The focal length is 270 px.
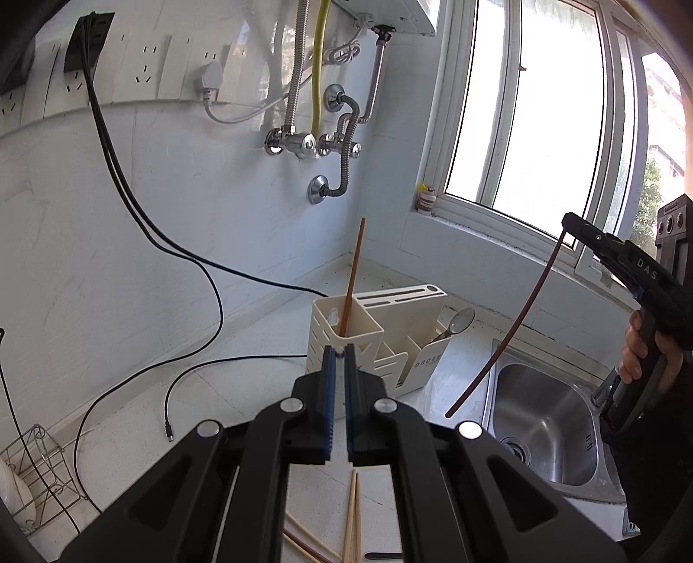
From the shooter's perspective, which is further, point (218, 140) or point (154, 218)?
point (218, 140)

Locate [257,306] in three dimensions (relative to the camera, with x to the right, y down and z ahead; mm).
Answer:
(-172, 32, 516)

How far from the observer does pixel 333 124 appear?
1.576 feet

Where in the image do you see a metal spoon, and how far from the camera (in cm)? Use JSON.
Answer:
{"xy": [458, 320], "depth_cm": 38.3}

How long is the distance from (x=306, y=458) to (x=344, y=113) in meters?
0.559

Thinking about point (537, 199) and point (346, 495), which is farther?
point (537, 199)

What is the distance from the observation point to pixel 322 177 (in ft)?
1.735

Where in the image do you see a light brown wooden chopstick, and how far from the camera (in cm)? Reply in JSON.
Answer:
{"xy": [352, 277], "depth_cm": 33.6}

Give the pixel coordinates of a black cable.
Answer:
(187,371)

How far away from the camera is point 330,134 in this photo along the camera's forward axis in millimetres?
490

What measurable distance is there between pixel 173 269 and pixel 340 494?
0.374m

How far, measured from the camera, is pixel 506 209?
0.646 m

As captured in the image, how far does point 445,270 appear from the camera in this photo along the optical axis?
2.252 feet

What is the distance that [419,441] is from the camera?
0.205 ft

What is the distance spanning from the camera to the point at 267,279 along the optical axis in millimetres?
525

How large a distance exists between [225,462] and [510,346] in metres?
0.697

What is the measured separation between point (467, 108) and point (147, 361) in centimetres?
93.5

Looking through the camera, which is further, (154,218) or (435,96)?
(435,96)

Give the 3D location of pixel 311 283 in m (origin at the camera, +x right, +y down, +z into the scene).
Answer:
(-0.078, -0.018, 0.671)

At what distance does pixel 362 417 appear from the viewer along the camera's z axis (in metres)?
0.076

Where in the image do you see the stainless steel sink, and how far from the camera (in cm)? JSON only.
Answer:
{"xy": [545, 424], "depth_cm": 49.3}
